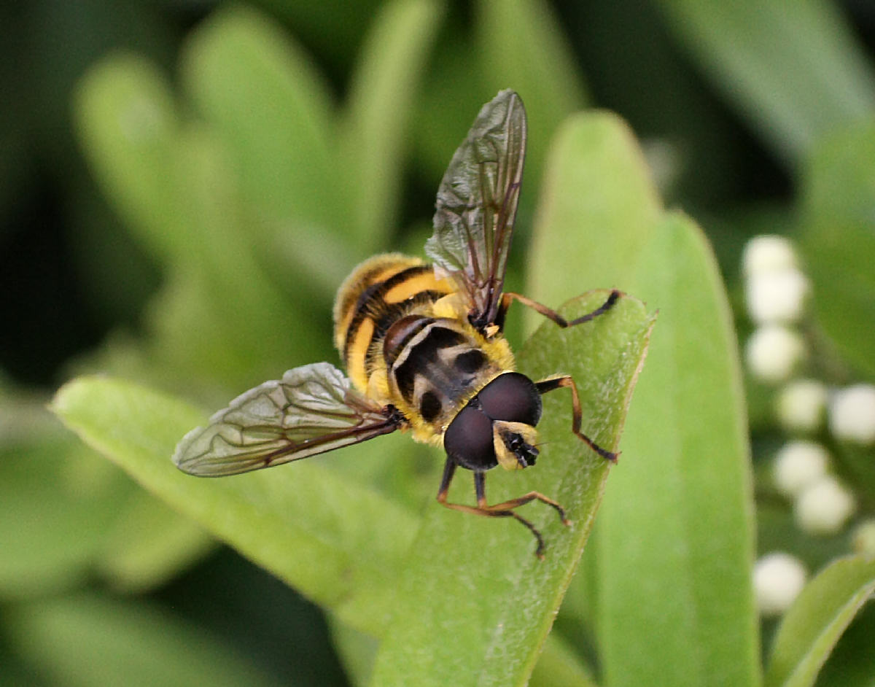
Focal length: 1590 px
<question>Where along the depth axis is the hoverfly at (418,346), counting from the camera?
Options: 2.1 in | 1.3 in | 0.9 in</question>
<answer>2.1 in</answer>
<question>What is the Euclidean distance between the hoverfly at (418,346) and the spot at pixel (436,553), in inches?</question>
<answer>0.3 in</answer>
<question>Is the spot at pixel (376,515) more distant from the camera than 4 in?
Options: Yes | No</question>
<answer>No</answer>
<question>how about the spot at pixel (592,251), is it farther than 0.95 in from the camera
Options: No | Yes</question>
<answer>Yes</answer>
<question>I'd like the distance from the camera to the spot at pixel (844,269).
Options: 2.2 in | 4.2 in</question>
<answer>2.2 in</answer>
